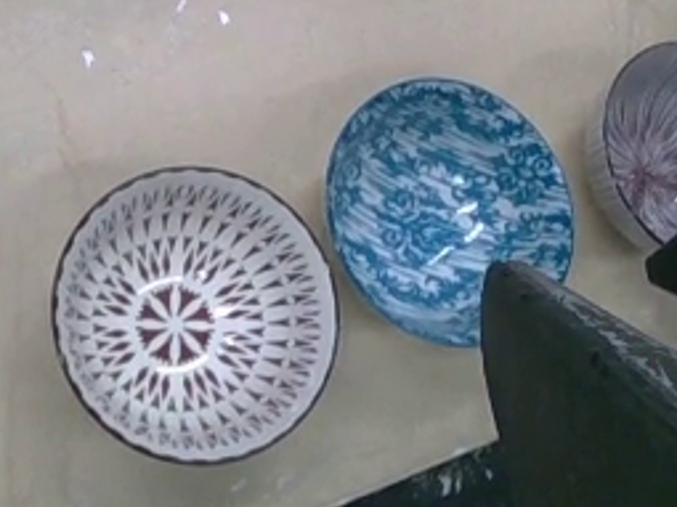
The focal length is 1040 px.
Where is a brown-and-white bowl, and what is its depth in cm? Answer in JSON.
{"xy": [195, 314], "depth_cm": 44.3}
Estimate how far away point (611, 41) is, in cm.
57.1
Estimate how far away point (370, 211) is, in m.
0.486
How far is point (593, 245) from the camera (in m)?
0.528
